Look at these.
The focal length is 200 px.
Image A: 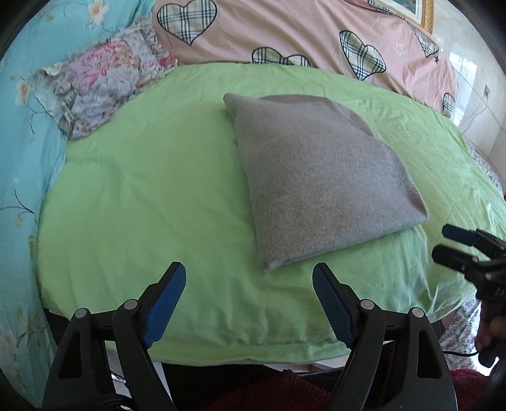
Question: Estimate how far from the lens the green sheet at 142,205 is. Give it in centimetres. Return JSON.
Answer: {"value_cm": 19.9}

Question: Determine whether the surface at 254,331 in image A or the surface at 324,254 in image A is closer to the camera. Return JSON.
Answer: {"value": "surface at 254,331 in image A"}

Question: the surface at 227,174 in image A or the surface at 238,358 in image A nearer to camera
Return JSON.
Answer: {"value": "surface at 238,358 in image A"}

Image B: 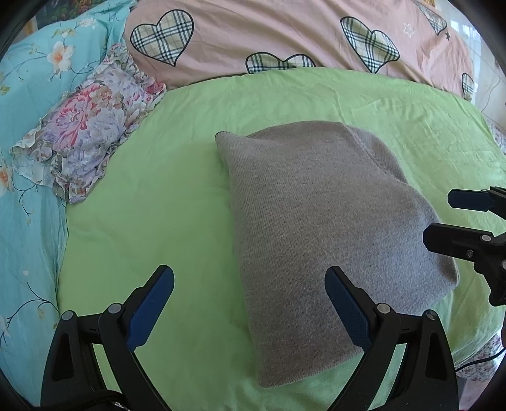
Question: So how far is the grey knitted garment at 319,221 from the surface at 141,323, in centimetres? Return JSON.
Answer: {"value_cm": 14.0}

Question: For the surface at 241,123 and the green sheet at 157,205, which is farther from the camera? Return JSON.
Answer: {"value": "surface at 241,123"}

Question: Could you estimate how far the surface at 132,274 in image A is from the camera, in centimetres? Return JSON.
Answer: {"value_cm": 15.3}

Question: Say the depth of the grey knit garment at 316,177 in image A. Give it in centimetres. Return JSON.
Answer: {"value_cm": 16.9}

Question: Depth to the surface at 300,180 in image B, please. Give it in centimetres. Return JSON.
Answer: {"value_cm": 17.9}

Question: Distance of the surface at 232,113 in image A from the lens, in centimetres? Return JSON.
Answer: {"value_cm": 29.7}

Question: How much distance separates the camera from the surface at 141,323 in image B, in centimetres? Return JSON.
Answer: {"value_cm": 6.4}

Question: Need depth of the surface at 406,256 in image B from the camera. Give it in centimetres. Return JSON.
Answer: {"value_cm": 13.2}

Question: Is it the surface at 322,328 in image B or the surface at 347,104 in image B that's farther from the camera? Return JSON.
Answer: {"value": "surface at 347,104 in image B"}

